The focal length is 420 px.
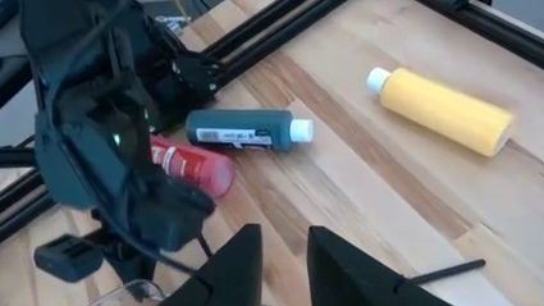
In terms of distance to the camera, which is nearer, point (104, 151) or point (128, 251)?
point (104, 151)

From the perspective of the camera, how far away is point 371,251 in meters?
0.436

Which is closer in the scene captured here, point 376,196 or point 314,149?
point 376,196

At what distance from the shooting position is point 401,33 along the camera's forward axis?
59.3 cm

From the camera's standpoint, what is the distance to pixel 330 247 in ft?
0.297

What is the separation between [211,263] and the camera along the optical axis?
0.262ft

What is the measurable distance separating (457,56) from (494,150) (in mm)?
160

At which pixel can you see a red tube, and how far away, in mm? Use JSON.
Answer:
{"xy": [192, 168], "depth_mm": 506}

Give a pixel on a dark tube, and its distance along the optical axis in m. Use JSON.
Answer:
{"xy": [245, 131], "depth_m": 0.516}

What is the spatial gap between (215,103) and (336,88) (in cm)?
17.6

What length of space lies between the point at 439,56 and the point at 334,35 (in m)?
0.152

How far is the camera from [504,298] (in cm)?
38.1

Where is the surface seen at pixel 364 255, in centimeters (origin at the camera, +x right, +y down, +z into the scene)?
(1.9, 2.1, 8.6)

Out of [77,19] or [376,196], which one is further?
[376,196]

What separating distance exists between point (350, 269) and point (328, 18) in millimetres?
620

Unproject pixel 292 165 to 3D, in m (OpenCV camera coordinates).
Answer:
(0.025, 0.016, 0.520)

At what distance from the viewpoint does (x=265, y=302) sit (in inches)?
17.06

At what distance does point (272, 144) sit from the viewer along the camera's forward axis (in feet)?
1.677

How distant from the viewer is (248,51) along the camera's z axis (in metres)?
0.636
